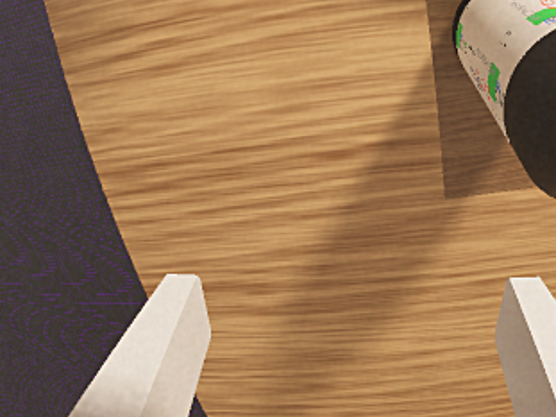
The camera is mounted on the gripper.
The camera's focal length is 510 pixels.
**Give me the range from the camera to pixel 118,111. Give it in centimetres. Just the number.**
33.5

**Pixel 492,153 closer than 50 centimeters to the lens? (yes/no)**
Yes.

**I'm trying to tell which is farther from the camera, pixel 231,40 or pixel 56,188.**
pixel 56,188

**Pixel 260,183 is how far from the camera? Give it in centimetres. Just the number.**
35.0

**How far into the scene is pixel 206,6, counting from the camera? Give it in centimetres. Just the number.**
28.8

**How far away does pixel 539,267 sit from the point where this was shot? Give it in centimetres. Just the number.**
35.9

